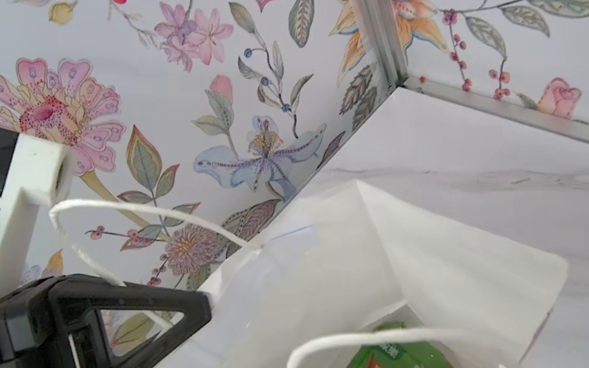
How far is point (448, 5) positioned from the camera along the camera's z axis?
61.3 cm

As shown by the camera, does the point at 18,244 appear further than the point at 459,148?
No

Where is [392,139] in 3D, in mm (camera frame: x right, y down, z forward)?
(153, -62, 662)

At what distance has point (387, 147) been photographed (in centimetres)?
65.6

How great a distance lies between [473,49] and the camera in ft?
2.060

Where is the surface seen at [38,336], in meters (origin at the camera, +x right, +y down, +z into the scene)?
(-0.115, 0.065, 0.189)

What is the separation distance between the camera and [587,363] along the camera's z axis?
1.220 feet

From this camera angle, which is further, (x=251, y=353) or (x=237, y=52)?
(x=237, y=52)

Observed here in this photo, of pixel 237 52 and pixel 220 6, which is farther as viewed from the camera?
pixel 237 52

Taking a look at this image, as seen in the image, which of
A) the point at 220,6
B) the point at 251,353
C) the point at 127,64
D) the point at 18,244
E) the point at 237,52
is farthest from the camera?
the point at 237,52

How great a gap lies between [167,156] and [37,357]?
1.352 feet

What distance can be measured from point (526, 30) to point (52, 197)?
564 millimetres

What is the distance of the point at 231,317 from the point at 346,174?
1.406ft

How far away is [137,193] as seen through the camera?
22.87 inches

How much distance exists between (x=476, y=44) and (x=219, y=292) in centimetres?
53.9

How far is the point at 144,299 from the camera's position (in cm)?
22.7

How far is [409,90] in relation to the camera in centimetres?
71.8

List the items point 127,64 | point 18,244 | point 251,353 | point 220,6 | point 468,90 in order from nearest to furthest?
point 18,244, point 251,353, point 127,64, point 220,6, point 468,90

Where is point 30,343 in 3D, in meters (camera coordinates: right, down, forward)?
(-0.115, 0.066, 0.183)

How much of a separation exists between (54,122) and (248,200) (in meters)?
0.296

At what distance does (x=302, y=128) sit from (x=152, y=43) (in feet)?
0.884

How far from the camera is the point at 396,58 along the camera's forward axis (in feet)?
2.446

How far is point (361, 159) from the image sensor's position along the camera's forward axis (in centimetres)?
66.2
